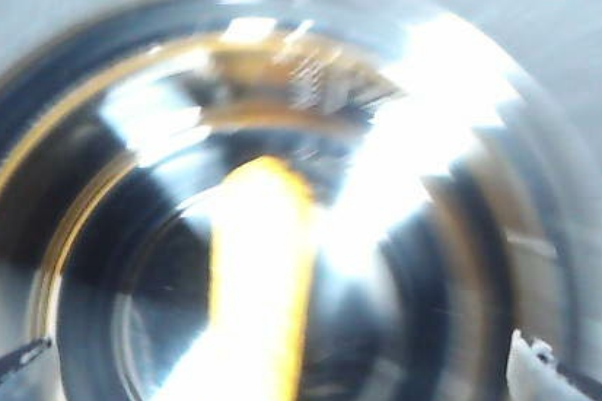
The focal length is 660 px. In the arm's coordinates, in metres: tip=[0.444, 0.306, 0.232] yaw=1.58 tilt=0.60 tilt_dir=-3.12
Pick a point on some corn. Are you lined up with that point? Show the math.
Corn: pixel (257, 320)
Where the gripper would land if lowered straight down: (296, 370)
Error right in the image ~ -0.015 m
Error up in the image ~ 0.018 m
Image right, in the arm's axes = (cos(yaw), sin(yaw)) = (cos(1.58), sin(1.58)) = (-0.009, 1.000)
Image up, in the arm's axes = (-sin(yaw), cos(yaw)) = (-1.000, -0.009)
Move = error right * image right + error up * image up = -0.015 * (-0.009, 1.000) + 0.018 * (-1.000, -0.009) = (-0.018, -0.015) m
New position = tip + move = (0.444, 0.306) + (-0.018, -0.015) = (0.426, 0.291) m
Distance to move = sqrt((-0.018)**2 + (-0.015)**2) = 0.023 m
Lined up (within 0.02 m)? 0.023 >= 0.02, so no
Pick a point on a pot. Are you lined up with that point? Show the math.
Pot: pixel (381, 269)
Where the gripper would land if lowered straight down: (296, 370)
Error right in the image ~ 0.040 m
Error up in the image ~ 0.048 m
Image right, in the arm's axes = (cos(yaw), sin(yaw)) = (cos(1.58), sin(1.58)) = (-0.009, 1.000)
Image up, in the arm's axes = (-sin(yaw), cos(yaw)) = (-1.000, -0.009)
Move = error right * image right + error up * image up = 0.040 * (-0.009, 1.000) + 0.048 * (-1.000, -0.009) = (-0.048, 0.040) m
New position = tip + move = (0.444, 0.306) + (-0.048, 0.040) = (0.396, 0.346) m
Distance to move = sqrt((-0.048)**2 + 0.040**2) = 0.062 m
Lined up (within 0.02 m)? 0.062 >= 0.02, so no
